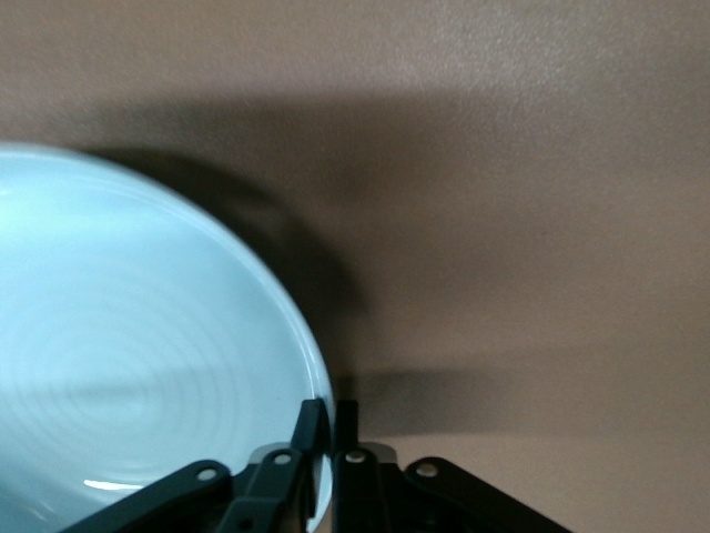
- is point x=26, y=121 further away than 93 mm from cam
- Yes.
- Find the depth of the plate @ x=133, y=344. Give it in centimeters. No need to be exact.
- The plate @ x=133, y=344 has a depth from the camera of 16 cm.
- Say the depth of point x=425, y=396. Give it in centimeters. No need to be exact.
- The camera is separated from point x=425, y=396 by 16 cm.
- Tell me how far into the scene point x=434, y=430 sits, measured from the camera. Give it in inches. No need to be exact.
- The estimated depth of point x=434, y=430 from the camera is 6 in.
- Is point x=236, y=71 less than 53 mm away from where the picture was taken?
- No.
